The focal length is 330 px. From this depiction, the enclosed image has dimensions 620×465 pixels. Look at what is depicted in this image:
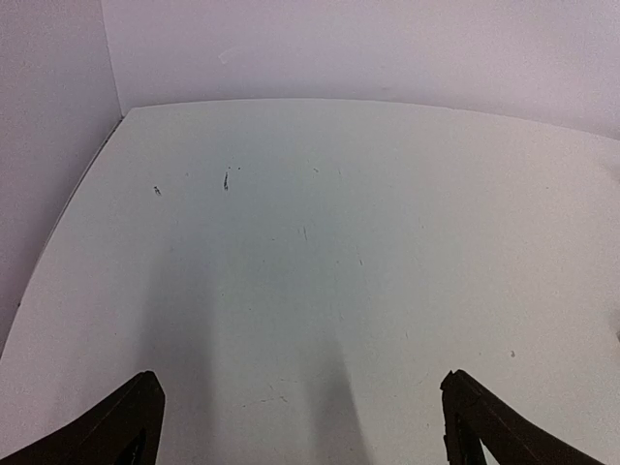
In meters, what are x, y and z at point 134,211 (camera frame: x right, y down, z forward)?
(-0.142, -0.013, 0.258)

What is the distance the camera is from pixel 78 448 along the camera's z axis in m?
0.050

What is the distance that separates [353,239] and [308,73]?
293 mm

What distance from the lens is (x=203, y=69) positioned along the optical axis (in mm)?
408

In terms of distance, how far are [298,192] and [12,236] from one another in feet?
0.827

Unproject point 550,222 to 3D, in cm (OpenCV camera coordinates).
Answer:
(25.6, -0.5, 27.2)

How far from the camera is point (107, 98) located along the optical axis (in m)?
0.381

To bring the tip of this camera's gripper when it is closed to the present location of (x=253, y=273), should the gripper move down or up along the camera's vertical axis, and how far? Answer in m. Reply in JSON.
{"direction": "up", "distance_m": 0.021}

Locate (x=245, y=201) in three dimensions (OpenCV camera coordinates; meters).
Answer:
(-0.046, -0.022, 0.272)

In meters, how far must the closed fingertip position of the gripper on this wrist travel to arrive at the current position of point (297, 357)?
0.086

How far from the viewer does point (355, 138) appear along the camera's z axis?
0.358 m

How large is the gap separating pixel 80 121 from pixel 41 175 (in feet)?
0.353

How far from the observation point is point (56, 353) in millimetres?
161

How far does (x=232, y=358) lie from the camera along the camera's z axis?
174 millimetres

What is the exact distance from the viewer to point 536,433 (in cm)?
5.2

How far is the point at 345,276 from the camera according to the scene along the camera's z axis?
0.722 feet

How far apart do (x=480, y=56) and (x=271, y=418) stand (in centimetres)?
54.4

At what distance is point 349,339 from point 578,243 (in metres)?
0.264

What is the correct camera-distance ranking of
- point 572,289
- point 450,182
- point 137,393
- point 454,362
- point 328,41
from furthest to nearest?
point 328,41, point 450,182, point 572,289, point 454,362, point 137,393

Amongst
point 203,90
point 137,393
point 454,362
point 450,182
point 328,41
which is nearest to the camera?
point 137,393

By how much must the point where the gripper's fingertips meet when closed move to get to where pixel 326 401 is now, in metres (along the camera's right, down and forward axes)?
(0.014, 0.040, 0.065)

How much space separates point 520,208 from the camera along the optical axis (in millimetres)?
284

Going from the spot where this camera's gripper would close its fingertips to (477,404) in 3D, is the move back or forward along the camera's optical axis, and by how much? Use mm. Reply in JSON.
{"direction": "back", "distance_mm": 22}

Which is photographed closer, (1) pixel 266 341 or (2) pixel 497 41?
(1) pixel 266 341

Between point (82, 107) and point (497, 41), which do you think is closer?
point (82, 107)

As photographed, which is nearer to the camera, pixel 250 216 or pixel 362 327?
pixel 362 327

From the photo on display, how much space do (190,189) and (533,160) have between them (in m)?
0.418
